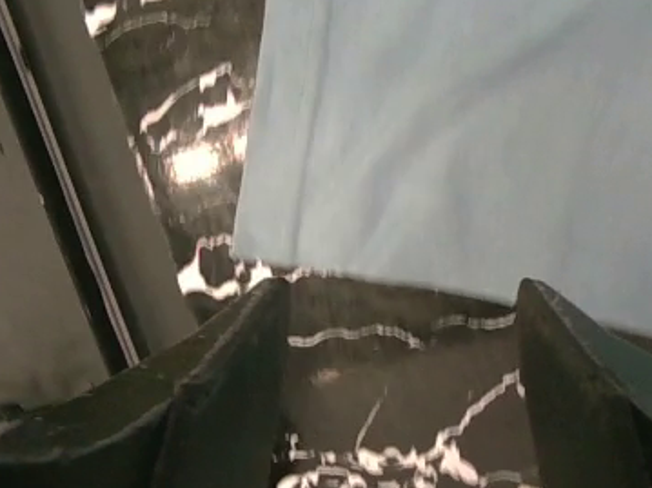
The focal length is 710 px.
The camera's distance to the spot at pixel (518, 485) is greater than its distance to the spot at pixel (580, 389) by 19 cm.
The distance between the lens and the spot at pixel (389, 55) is 25 cm.
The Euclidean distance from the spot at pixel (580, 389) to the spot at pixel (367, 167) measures 18 cm.
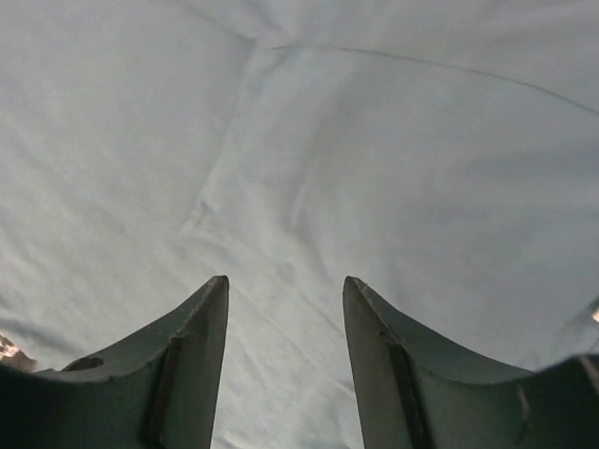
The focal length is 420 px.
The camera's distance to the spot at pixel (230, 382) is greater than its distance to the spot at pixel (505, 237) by 5 cm.
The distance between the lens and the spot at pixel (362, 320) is 11 cm.
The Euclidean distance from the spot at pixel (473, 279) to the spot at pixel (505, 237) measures 3 cm.
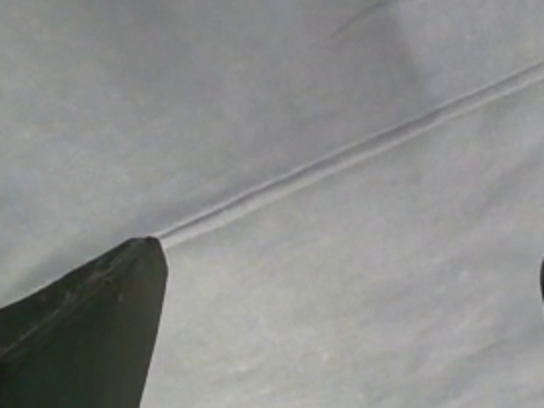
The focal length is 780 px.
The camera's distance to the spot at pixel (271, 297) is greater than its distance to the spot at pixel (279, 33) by 4 cm.
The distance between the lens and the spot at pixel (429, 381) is 25 cm.
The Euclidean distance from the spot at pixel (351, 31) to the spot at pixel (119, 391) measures 11 cm.
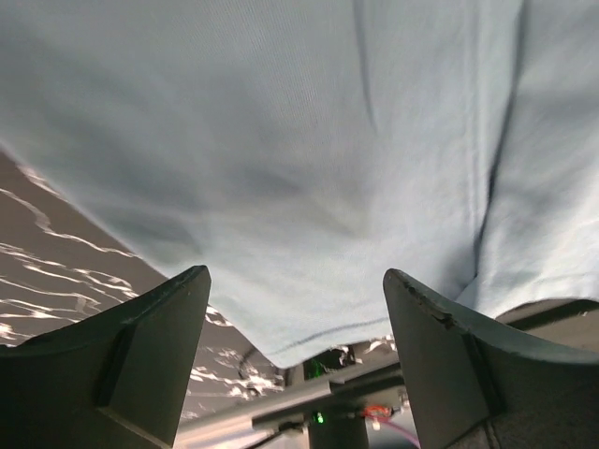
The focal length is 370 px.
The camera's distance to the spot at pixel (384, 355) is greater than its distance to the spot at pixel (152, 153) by 17 cm.
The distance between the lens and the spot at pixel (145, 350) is 9 cm.
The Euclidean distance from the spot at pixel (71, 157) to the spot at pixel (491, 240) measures 18 cm.
